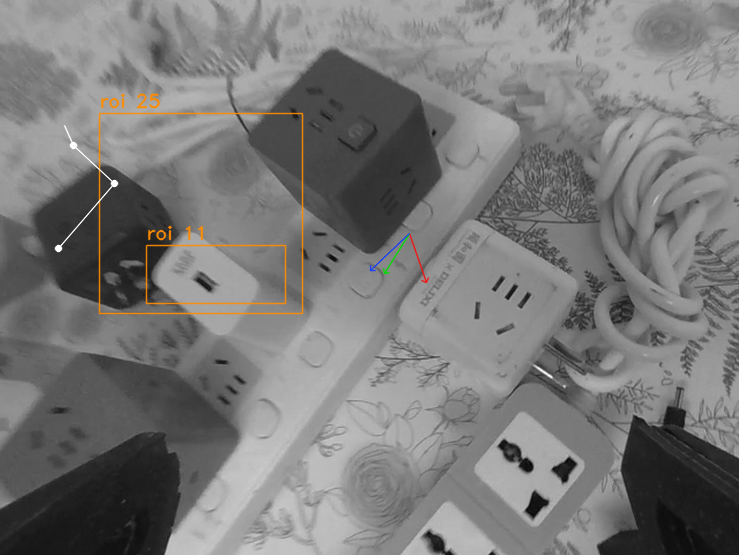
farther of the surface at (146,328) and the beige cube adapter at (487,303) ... the surface at (146,328)
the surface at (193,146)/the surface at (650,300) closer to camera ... the surface at (650,300)
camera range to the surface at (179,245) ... 22.6cm
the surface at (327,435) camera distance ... 26.2cm
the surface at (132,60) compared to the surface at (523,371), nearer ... the surface at (523,371)
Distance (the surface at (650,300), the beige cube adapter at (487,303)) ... 7.2cm
